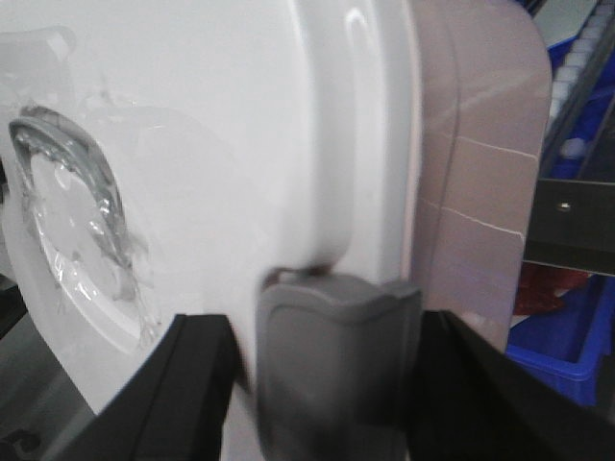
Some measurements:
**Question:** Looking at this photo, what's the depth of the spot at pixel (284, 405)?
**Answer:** It's about 10cm away.

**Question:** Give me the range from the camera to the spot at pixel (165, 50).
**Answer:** The camera is 11cm from the spot at pixel (165, 50).

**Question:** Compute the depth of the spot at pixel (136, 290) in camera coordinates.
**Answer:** 18cm.

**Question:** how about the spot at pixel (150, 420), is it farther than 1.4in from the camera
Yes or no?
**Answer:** yes

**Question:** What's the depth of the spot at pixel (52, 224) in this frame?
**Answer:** Close to 24cm.

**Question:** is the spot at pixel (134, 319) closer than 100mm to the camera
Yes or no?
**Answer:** no

